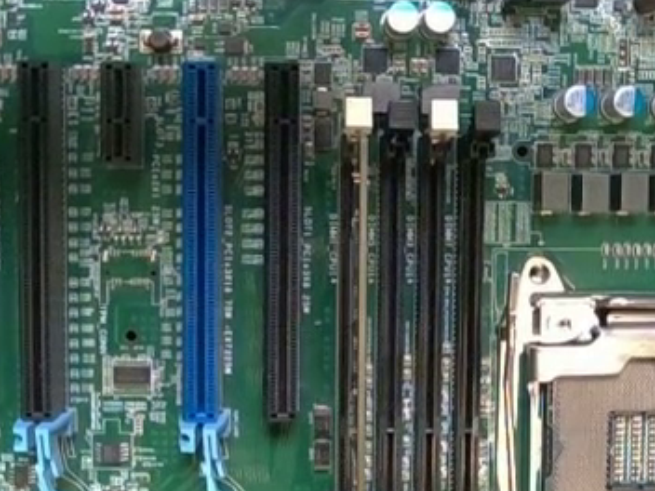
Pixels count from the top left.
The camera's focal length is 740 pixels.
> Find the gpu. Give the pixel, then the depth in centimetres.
No gpu in view, so I can't say.
